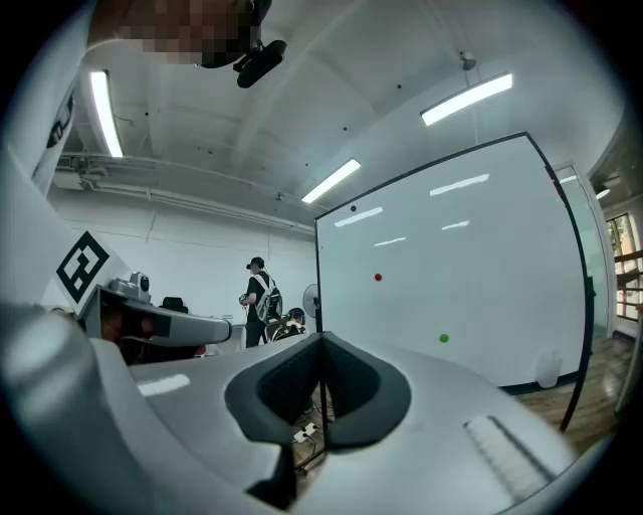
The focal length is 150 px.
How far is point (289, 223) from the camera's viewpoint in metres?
3.097

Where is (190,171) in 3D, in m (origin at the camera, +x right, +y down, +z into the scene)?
(-2.377, -1.533, 2.026)

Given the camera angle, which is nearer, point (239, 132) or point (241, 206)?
point (239, 132)

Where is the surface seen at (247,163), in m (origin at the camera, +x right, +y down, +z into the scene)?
(-1.451, -1.816, 2.538)

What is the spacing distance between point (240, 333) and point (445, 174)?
3.295 meters

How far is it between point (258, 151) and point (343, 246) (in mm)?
2751

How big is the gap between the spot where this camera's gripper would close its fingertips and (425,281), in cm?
54.9

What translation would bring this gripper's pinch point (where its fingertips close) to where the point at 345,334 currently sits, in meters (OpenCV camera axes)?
(0.123, 0.337, 0.598)

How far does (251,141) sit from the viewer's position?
6.967 ft

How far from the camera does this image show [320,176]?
3071 mm

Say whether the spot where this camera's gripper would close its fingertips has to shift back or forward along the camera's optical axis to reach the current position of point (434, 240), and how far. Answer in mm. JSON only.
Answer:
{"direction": "forward", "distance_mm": 377}

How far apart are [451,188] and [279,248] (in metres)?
3.283

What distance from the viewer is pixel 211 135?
1785 millimetres

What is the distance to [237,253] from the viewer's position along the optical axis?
2.784 meters

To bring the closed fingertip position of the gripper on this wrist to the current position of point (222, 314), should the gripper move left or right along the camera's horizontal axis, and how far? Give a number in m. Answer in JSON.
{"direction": "left", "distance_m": 1.797}

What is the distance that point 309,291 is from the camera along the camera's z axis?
11.469ft

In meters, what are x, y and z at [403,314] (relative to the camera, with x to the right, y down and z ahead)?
(0.318, 0.227, 0.531)

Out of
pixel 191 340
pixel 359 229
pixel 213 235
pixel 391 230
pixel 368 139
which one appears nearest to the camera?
pixel 191 340

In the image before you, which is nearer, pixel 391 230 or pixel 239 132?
pixel 391 230

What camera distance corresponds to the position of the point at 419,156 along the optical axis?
230.6cm

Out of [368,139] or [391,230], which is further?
[368,139]

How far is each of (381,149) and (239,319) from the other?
4.105 m

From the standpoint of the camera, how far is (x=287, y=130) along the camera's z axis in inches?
81.02

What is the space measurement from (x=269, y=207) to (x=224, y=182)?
105.2 cm

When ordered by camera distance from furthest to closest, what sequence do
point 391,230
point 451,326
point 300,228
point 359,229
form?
point 300,228 → point 359,229 → point 391,230 → point 451,326

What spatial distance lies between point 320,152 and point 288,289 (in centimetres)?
290.1

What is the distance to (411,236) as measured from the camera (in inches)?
21.58
